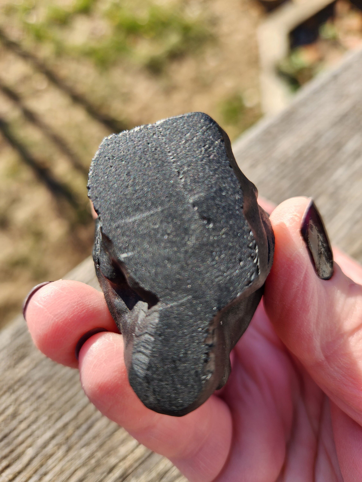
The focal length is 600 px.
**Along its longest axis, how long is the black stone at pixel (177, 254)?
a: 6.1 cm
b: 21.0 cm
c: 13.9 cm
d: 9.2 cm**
a

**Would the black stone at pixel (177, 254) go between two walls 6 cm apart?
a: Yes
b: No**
a

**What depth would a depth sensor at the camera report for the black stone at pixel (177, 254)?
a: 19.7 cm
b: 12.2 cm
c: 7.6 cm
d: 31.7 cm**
b

